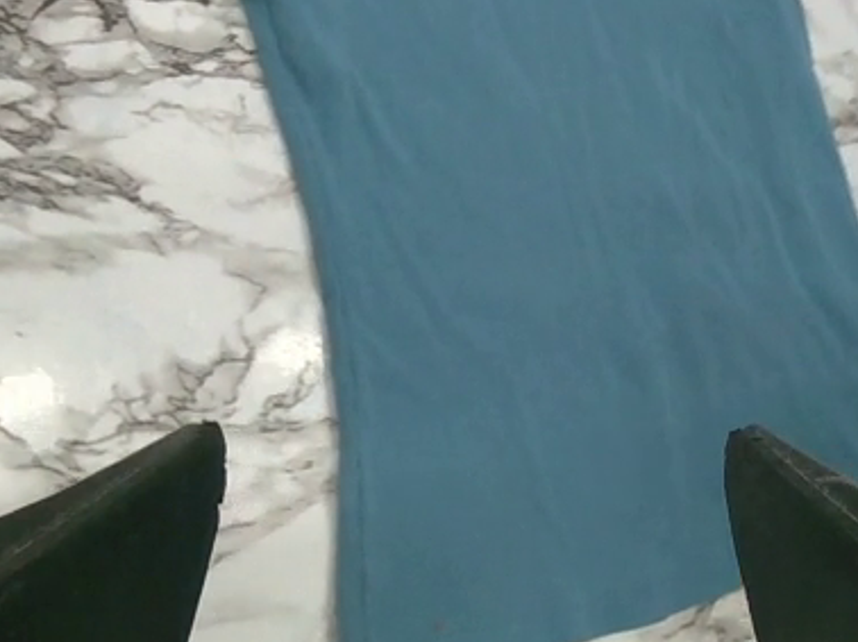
Input: can u tell if the clothing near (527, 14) is left or right of gripper
Output: right
Input: Going 20 cm along the direction the fingers point: short of the clothing still? Return a boolean.
Output: true
